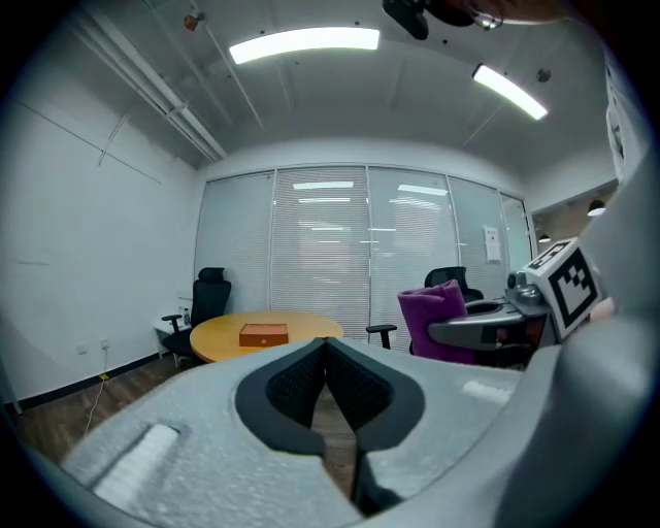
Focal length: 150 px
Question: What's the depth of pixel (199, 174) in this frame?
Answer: Around 184.6 centimeters.

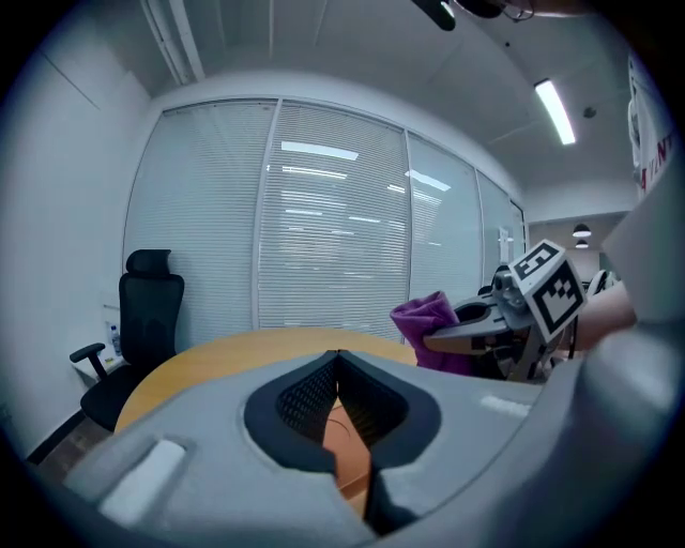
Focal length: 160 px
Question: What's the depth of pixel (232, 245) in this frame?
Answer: Around 90.2 centimeters.

